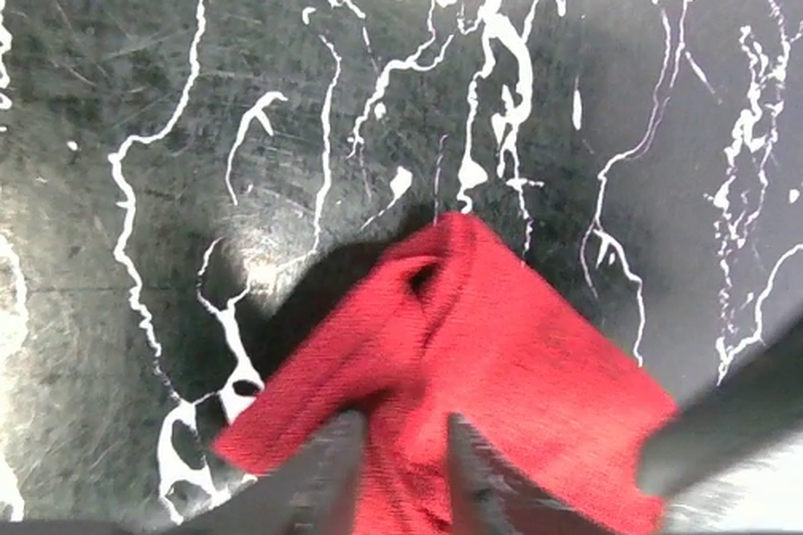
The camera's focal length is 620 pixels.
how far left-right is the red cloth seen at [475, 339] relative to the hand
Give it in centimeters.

right by 1.9 centimeters

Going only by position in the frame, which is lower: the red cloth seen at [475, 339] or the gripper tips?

the gripper tips

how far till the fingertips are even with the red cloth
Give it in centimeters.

2.5 centimeters

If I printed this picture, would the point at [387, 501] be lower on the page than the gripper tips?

yes

